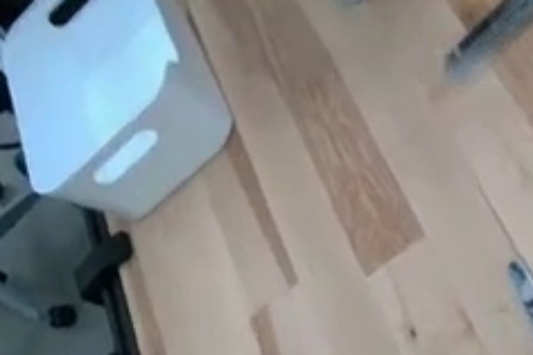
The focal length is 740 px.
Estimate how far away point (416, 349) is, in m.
0.430
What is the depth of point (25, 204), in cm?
203.4
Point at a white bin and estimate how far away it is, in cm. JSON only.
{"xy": [105, 75], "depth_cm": 64.7}
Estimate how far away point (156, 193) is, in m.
0.566
